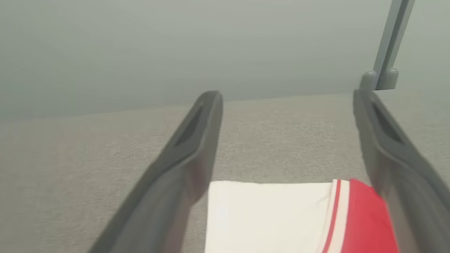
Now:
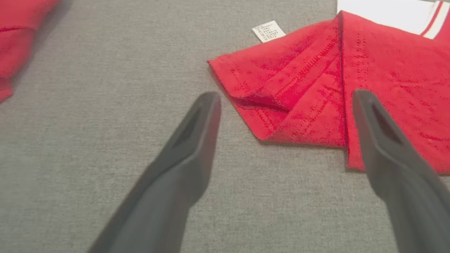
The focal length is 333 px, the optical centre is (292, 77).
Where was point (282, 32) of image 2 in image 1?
out of view
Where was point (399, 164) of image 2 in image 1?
on the gripper
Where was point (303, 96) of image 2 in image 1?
out of view
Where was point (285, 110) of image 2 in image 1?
out of view
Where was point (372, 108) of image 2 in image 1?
moved
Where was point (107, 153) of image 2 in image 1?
out of view
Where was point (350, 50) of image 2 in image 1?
out of view
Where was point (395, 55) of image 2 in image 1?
out of view
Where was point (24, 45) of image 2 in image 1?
out of view
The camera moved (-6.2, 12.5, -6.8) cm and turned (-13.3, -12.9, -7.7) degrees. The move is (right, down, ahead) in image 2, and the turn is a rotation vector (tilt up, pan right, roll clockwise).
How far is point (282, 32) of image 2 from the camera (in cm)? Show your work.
In image 1: out of view, so can't triangulate
Estimated depth ~ 32.1 cm
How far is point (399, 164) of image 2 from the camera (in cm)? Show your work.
In image 1: it moves with the camera, so can't triangulate
Estimated depth ~ 7.7 cm
